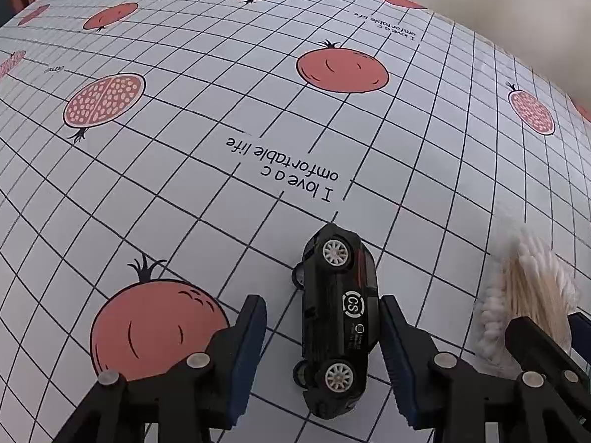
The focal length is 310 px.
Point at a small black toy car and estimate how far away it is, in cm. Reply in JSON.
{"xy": [336, 273], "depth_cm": 10.9}
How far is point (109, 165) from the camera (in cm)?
14.9
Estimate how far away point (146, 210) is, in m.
0.141
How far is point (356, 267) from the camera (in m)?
0.111
